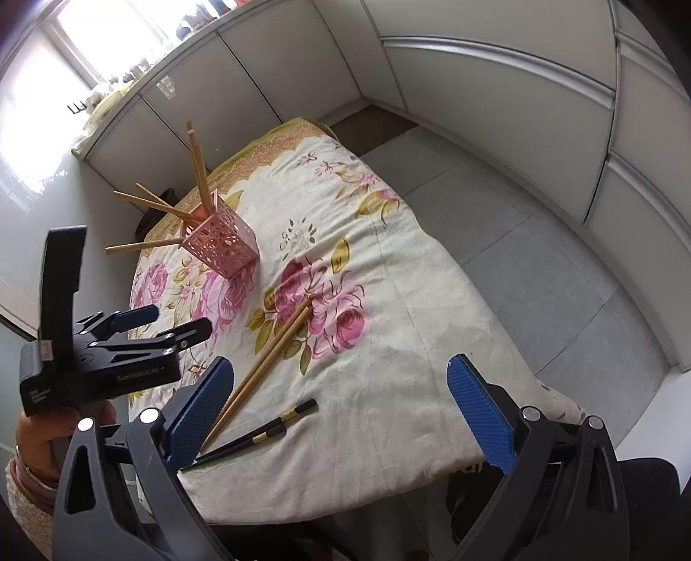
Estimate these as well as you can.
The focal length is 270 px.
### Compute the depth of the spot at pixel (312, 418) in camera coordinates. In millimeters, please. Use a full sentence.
From where the picture was taken, the spot at pixel (312, 418) is about 229 millimeters away.

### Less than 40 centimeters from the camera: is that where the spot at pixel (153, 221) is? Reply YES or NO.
NO

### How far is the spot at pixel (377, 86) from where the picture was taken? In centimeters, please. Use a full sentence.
The spot at pixel (377, 86) lies at roughly 85.9 centimeters from the camera.

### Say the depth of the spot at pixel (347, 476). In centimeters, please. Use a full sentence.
In camera coordinates, the spot at pixel (347, 476) has a depth of 18.8 centimeters.

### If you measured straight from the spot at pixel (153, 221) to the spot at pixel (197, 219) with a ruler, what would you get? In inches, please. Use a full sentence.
As the crow flies, the spot at pixel (153, 221) to the spot at pixel (197, 219) is 27.3 inches.

